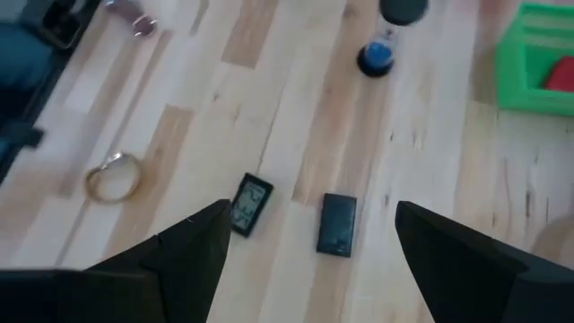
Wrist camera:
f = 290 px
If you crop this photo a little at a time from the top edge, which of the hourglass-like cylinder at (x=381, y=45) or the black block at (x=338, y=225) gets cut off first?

the hourglass-like cylinder

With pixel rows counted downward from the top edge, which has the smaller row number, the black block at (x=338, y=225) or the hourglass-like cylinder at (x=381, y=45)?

the hourglass-like cylinder

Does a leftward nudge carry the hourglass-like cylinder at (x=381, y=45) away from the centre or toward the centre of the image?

toward the centre

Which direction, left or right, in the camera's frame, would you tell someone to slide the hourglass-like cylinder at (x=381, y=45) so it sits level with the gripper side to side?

left

